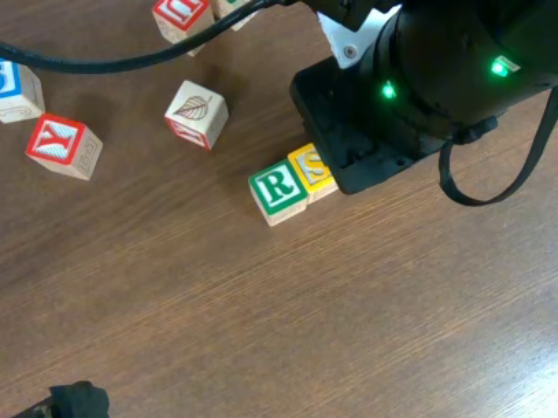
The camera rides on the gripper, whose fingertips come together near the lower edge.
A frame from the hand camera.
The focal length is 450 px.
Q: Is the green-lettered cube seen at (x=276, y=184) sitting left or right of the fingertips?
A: My answer: left.
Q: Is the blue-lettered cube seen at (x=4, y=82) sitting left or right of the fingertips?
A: My answer: left.
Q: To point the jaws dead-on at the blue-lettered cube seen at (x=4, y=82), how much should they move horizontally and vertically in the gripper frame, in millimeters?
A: Move 212 millimeters left and 42 millimeters up.
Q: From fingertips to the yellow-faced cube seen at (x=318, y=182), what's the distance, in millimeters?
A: approx 215 millimeters
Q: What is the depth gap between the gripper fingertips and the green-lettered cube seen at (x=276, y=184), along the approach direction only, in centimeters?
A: I'd say 21.1 centimeters.
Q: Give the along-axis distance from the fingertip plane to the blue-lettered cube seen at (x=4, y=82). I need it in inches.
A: 9.3 inches forward.
